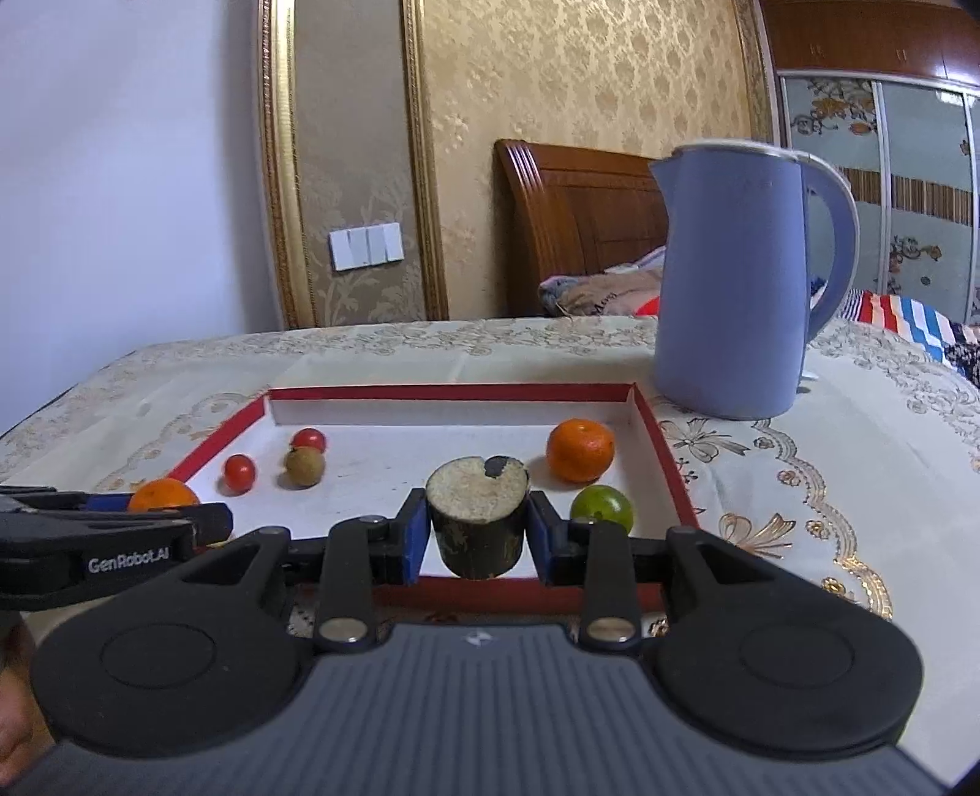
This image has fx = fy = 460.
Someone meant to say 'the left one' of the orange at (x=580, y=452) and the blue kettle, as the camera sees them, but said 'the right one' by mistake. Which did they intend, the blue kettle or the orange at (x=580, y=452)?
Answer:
The orange.
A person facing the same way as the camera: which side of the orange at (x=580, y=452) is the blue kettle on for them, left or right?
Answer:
Right.
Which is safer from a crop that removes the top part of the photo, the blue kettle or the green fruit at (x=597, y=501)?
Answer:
The green fruit.
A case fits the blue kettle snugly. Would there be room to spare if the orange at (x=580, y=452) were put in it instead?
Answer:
Yes.
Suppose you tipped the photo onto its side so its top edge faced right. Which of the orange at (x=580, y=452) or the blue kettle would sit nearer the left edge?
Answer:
The orange.
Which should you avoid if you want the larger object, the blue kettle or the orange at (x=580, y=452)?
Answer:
The orange.
